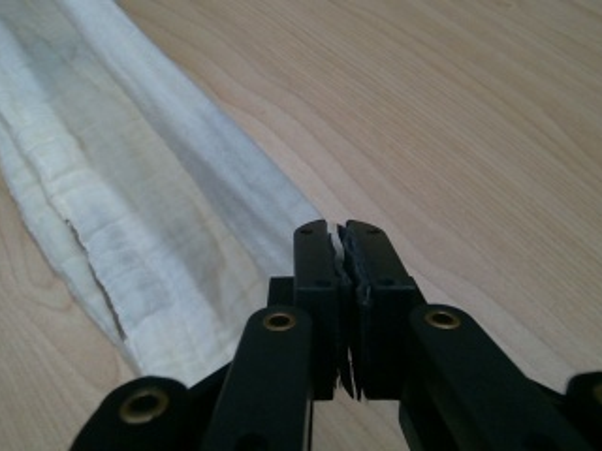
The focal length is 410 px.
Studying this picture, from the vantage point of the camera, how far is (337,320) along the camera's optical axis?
0.075 m

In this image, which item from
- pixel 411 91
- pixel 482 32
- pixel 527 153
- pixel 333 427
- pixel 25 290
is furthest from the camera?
pixel 482 32

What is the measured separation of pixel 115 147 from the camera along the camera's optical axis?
19.2 cm

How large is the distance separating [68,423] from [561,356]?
175 millimetres

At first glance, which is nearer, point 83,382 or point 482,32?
point 83,382

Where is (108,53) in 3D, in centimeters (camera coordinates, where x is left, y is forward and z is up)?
(10.4, 22.0, 9.3)

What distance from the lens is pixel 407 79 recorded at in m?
0.224

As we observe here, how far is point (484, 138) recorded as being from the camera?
20.3 cm

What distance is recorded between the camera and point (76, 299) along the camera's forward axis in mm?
157

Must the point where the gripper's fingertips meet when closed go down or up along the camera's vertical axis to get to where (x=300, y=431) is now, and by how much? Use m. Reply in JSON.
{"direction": "down", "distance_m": 0.018}

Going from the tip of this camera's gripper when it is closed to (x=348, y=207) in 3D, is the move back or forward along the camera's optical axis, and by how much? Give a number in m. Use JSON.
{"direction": "forward", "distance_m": 0.069}

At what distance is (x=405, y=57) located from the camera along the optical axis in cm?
23.3

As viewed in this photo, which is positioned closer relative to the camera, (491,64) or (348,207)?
(348,207)

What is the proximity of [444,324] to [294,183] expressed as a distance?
0.126 m

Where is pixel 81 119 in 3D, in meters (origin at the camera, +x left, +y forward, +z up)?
(0.108, 0.201, 0.052)

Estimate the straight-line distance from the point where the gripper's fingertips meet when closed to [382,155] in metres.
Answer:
0.097

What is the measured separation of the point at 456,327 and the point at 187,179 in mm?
144

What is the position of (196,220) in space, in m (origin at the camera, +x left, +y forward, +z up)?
(0.044, 0.172, 0.002)

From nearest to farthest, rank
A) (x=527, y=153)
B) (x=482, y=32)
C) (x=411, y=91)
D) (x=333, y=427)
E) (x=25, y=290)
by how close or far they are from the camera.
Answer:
(x=333, y=427) → (x=25, y=290) → (x=527, y=153) → (x=411, y=91) → (x=482, y=32)

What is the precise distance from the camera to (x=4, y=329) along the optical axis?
15.1 cm

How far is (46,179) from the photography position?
18.0 cm

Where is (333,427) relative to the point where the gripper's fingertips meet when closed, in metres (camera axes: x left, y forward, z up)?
(-0.002, 0.024, -0.061)

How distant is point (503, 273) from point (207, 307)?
118 millimetres

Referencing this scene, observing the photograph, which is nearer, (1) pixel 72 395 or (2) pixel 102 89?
(1) pixel 72 395

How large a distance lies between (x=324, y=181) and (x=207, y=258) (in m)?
0.063

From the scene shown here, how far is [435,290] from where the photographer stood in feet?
0.530

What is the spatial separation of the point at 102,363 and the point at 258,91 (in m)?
0.149
